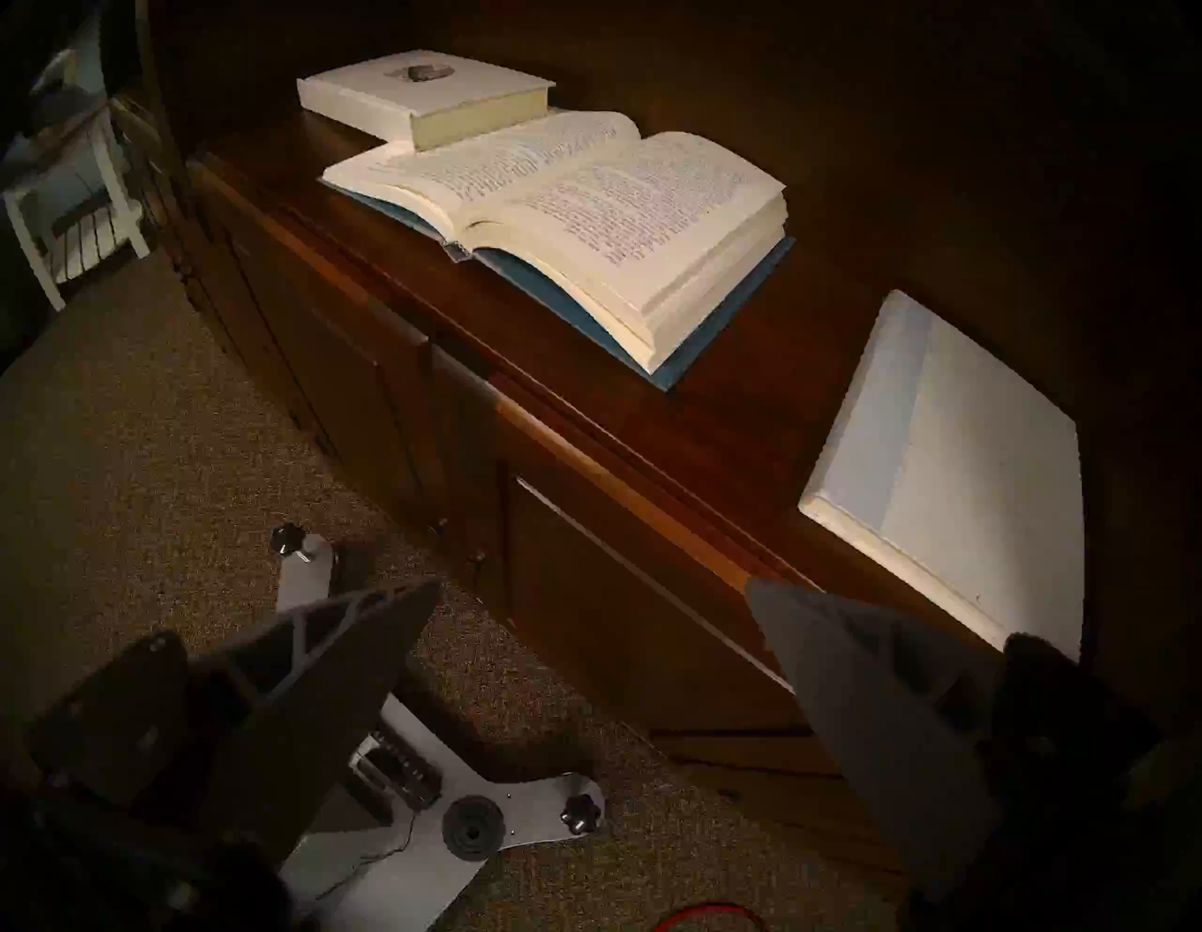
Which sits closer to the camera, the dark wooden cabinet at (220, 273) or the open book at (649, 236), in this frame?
The open book.
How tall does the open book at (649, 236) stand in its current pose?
0.051 metres.
